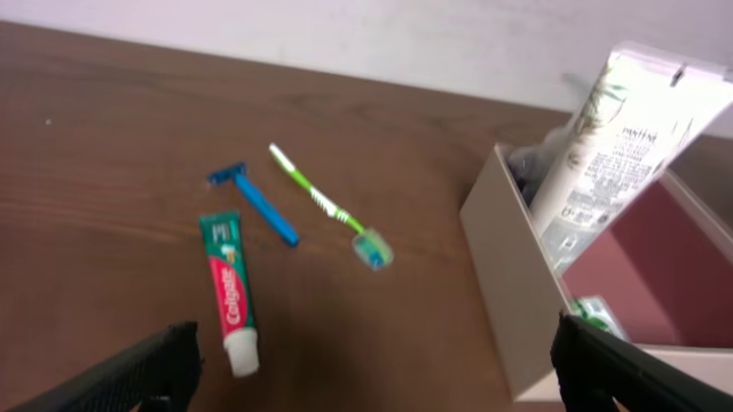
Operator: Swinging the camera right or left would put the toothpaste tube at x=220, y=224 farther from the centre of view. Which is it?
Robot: Right.
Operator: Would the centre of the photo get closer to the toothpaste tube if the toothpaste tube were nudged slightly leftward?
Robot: No.
